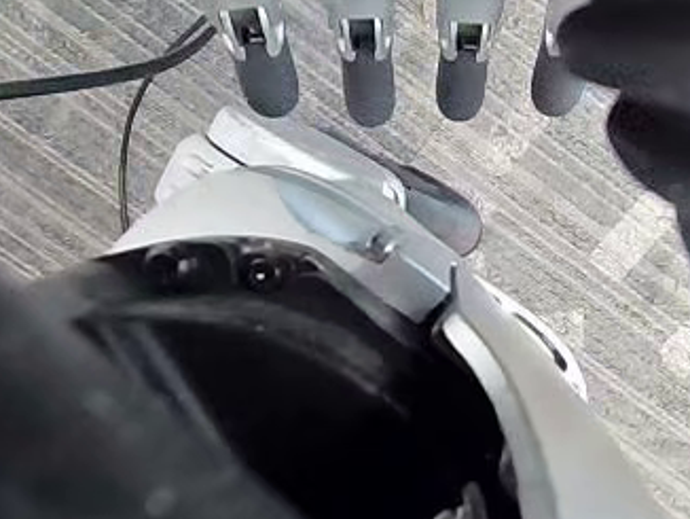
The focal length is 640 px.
sensor-to-pixel column 81, row 426 distance	3.1 in
pixel column 176, row 272 → pixel column 644, row 157 length	3.2 in
measured distance pixel column 235, row 376 to pixel column 81, row 426	1.1 in
pixel column 606, row 460 distance to camera	3.5 in
